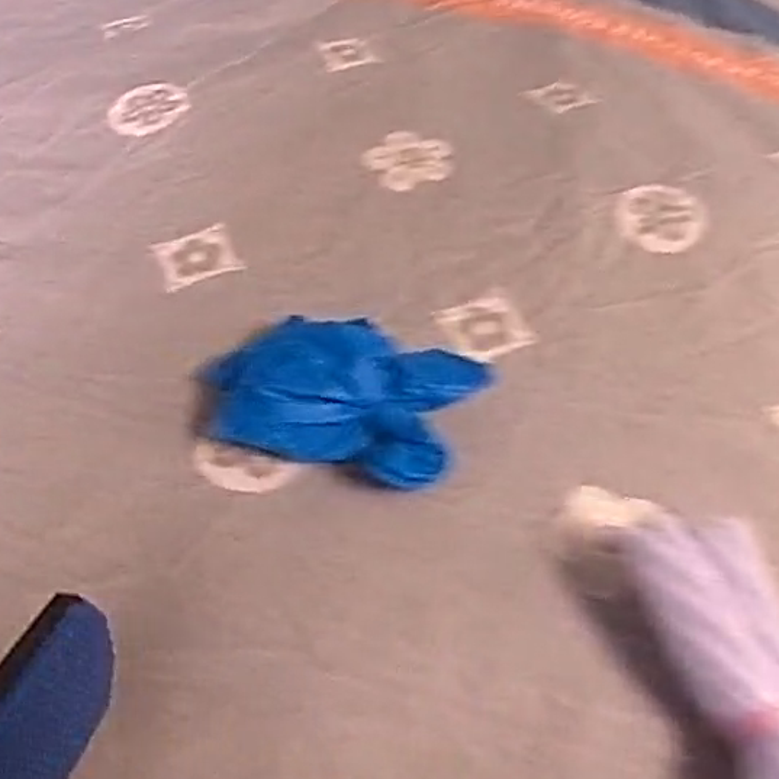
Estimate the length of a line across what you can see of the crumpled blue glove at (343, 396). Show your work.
True size ≈ 5.5 cm
Endpoints: (326, 464), (364, 320)
Size in the image = √((364 - 326)² + (464 - 320)²) = 149 px
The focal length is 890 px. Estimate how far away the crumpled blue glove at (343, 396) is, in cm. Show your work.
Depth = focal length · true size / size in the image = 890 · 5.5 / 149 = 32.9 cm
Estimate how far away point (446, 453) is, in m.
0.312
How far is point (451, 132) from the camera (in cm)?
47.5
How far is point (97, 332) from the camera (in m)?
0.349
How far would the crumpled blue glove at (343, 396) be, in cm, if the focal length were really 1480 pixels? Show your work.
Depth = focal length · true size / size in the image = 1480 · 5.5 / 149 = 54.6 cm
